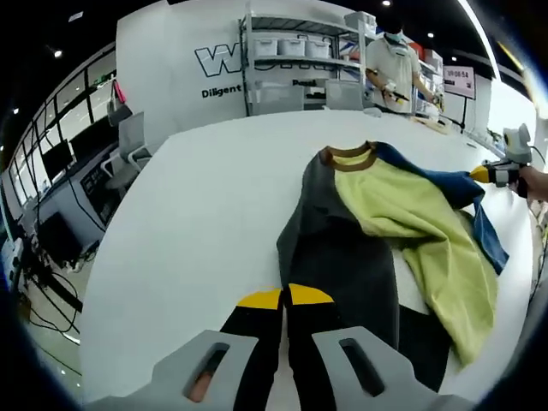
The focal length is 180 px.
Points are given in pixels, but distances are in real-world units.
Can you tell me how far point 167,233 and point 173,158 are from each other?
335mm

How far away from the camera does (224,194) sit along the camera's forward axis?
0.942ft

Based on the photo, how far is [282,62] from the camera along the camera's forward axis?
6.477 feet

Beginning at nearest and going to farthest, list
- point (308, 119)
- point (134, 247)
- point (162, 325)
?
point (162, 325)
point (134, 247)
point (308, 119)

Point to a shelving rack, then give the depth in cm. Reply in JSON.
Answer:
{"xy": [295, 59], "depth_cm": 154.4}

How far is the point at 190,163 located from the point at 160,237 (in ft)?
0.829

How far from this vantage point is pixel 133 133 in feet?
4.171

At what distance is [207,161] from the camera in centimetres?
40.8

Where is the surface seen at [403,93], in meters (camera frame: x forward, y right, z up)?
(0.962, 0.977, 0.868)

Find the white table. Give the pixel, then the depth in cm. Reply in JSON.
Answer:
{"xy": [197, 197], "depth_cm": 28.8}

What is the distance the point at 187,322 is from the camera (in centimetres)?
12.8

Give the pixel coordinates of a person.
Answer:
(393,64)

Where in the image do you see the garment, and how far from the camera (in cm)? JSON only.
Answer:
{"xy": [377, 223], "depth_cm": 17.8}

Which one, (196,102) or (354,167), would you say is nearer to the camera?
(354,167)

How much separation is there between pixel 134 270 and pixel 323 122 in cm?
74.7

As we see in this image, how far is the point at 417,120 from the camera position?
37.01 inches

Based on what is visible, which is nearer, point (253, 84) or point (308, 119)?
point (308, 119)

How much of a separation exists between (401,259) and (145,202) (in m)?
0.428

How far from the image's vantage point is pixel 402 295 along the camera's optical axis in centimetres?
13.0

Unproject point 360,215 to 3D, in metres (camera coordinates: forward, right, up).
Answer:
(0.200, 0.096, -0.012)

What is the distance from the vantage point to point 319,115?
0.793m
